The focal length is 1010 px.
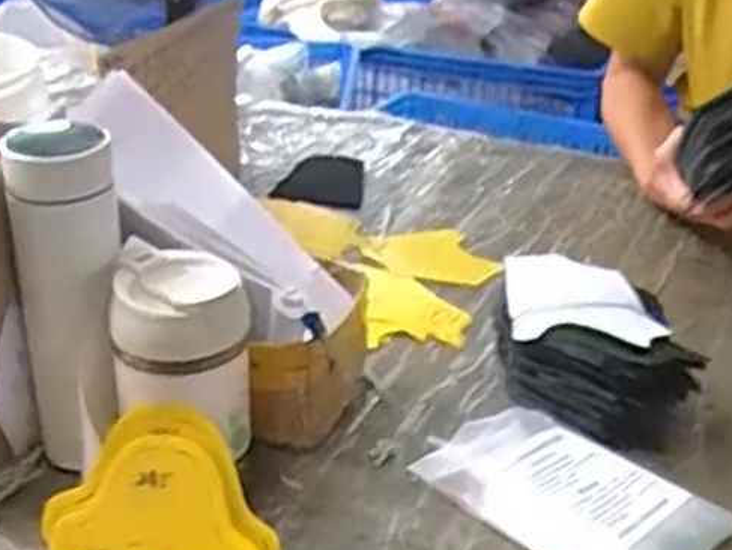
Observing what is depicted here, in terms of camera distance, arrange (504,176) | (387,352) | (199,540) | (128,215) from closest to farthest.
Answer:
(199,540), (128,215), (387,352), (504,176)

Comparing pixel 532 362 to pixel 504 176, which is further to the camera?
pixel 504 176

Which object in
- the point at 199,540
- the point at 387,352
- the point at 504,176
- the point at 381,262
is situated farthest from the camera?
the point at 504,176

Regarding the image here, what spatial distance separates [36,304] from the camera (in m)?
0.614

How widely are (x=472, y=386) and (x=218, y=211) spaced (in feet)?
0.776

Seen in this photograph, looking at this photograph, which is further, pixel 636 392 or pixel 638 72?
pixel 638 72

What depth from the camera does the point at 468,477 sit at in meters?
0.661

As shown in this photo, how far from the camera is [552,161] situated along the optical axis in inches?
45.36

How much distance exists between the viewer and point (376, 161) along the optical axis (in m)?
1.153

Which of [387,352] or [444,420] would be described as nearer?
[444,420]

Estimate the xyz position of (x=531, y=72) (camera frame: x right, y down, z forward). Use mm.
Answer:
(383, -469, 2375)

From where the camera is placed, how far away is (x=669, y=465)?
27.54 inches

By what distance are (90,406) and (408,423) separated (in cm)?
22.6

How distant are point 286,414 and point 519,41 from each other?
1968 mm

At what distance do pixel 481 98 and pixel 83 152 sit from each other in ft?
6.094

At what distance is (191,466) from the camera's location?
1.946 ft

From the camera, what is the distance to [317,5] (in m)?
2.675

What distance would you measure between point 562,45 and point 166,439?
193.4 cm

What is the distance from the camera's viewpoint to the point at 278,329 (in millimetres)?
672

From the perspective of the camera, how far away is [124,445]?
59.9 centimetres

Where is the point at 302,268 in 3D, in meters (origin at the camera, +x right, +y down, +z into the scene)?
(-0.047, -0.005, 0.749)

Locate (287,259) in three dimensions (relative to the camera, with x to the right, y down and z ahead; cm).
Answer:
(-5.8, -1.2, 75.2)

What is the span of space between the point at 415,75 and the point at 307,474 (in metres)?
1.869
